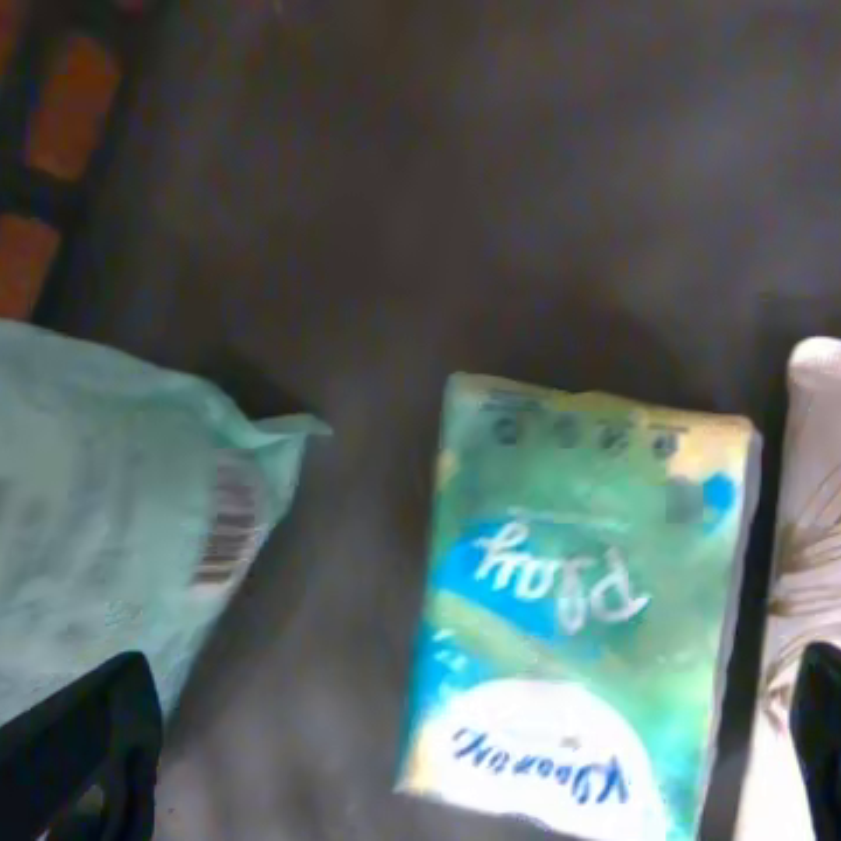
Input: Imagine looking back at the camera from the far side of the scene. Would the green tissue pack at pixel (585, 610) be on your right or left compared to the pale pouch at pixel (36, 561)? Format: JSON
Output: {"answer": "left"}
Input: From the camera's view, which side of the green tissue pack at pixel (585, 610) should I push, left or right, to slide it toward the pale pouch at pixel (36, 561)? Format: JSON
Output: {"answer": "right"}
